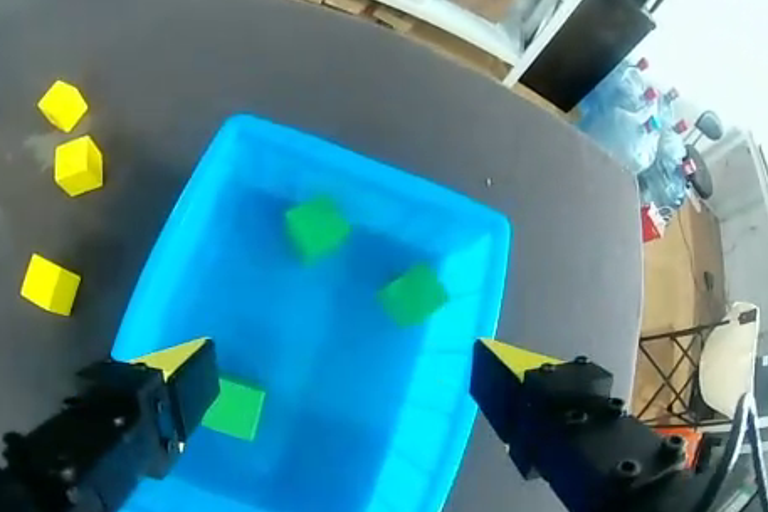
object width the green plastic cube at 318,227	3.3 cm.
the sharp-edged yellow cube at 64,106 observed depth	20.7 cm.
the green plastic cube at 318,227 z distance from camera	20.5 cm.
